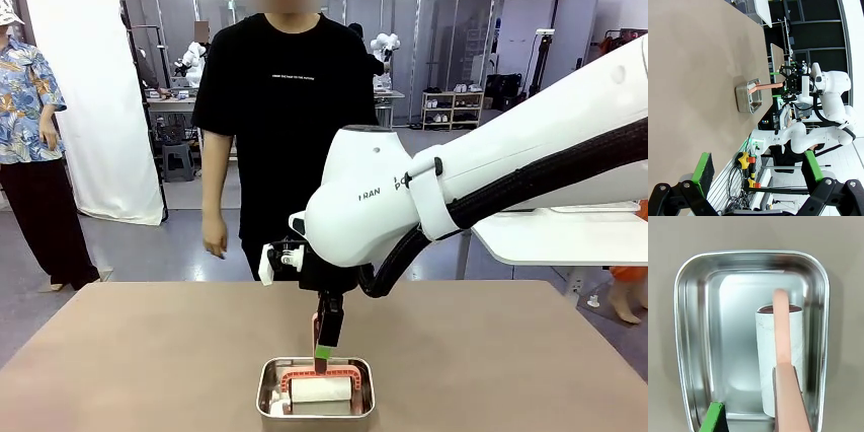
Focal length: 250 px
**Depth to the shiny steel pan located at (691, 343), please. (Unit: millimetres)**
233 millimetres

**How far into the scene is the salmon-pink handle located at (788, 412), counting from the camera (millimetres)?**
121 millimetres

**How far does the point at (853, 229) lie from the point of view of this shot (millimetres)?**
234 millimetres

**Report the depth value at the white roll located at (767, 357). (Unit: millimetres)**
214 millimetres

